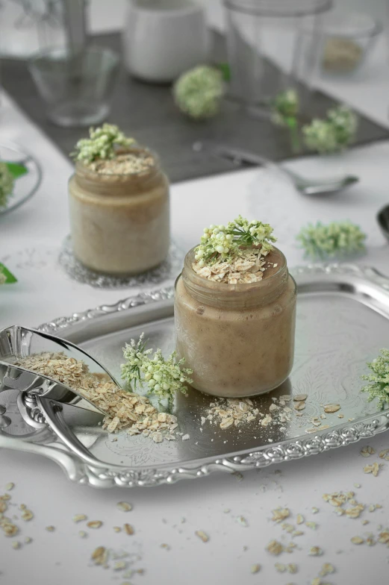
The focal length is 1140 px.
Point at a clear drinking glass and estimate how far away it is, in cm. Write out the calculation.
Location: (75, 83)
Edges: (30, 70), (110, 94)
Size in pixels = √((110 − 30)² + (94 − 70)²) = 84 px
Real size ≈ 6.7 cm
Depth = focal length × real size ÷ size in pixels = 1140 × 6.7 ÷ 84 = 90.9 cm
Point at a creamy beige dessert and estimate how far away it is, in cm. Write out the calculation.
Location: (236, 315)
Edges: (234, 395), (239, 218)
Size in pixels = √((239 − 234)² + (395 − 218)²) = 177 px
Real size ≈ 9.0 cm
Depth = focal length × real size ÷ size in pixels = 1140 × 9.0 ÷ 177 = 58.0 cm
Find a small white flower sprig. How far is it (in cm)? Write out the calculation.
Location: (233, 240)
Edges: (195, 251), (272, 229)
Size in pixels = √((272 − 195)² + (251 − 229)²) = 80 px
Real size ≈ 4.1 cm
Depth = focal length × real size ÷ size in pixels = 1140 × 4.1 ÷ 80 = 58.4 cm
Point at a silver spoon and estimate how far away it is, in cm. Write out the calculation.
Location: (292, 175)
Edges: (195, 144), (358, 181)
Size in pixels = √((358 − 195)² + (181 − 144)²) = 167 px
Real size ≈ 12.0 cm
Depth = focal length × real size ÷ size in pixels = 1140 × 12.0 ÷ 167 = 81.9 cm
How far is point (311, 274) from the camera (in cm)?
68.3
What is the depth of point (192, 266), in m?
0.582
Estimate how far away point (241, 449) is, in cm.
55.5
